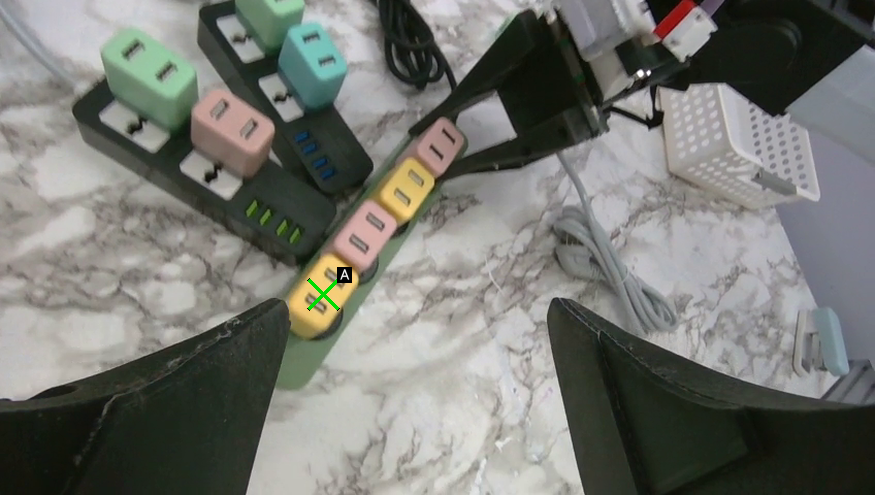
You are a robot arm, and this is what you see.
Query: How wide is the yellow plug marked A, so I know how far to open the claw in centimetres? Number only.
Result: 2.9
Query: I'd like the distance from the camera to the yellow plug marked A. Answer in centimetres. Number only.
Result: 25.2
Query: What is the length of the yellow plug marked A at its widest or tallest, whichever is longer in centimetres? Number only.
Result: 4.9
